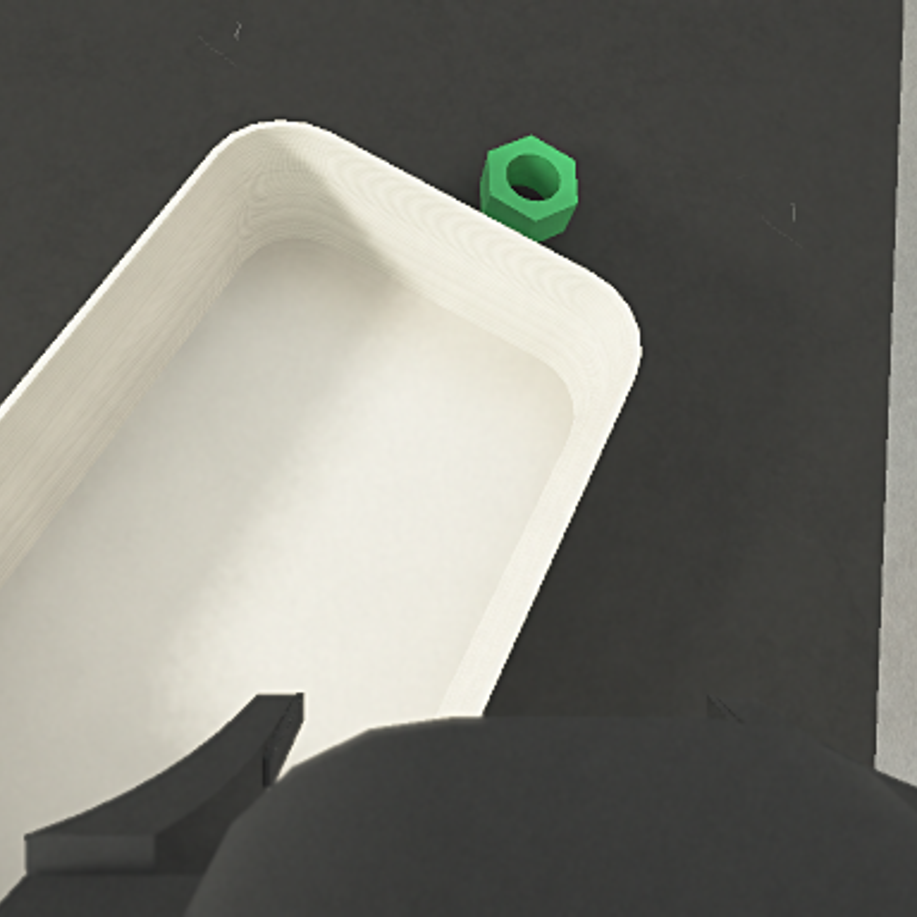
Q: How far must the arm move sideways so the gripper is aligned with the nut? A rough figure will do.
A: Best guess: 3 cm to the right.
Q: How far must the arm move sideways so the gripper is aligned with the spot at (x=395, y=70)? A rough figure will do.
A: Best guess: 4 cm to the left.
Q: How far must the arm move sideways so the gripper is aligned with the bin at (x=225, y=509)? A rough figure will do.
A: Best guess: 9 cm to the left.
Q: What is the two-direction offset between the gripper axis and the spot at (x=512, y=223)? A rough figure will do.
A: Adjust 2 cm to the right and 13 cm up.
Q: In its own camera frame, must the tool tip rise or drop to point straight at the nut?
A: I'd say up.
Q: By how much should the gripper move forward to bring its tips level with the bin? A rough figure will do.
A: Something like 14 cm.
